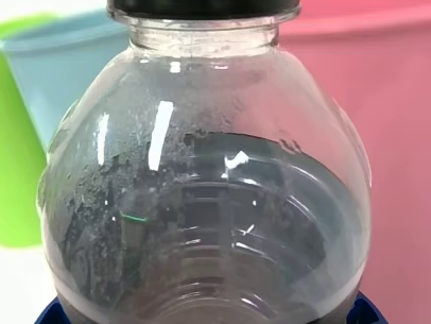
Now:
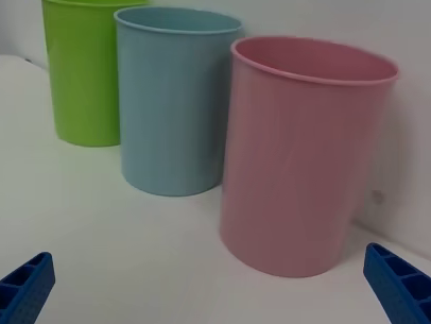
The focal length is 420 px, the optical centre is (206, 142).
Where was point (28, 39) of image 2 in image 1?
out of view
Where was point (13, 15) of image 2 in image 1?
out of view
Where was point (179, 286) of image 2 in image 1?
out of view
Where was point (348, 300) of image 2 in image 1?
out of view
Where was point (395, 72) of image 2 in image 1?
out of view
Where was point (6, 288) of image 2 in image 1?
on the gripper
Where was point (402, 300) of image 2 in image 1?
on the gripper
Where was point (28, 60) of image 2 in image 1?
out of view
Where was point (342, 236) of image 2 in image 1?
out of view
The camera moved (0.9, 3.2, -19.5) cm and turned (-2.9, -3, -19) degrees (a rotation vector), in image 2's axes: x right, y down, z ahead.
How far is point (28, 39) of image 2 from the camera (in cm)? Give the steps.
Match in image 1: out of view, so can't triangulate
Estimated depth: about 100.1 cm
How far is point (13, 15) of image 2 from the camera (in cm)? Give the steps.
Match in image 1: out of view, so can't triangulate
Estimated depth: about 101.8 cm
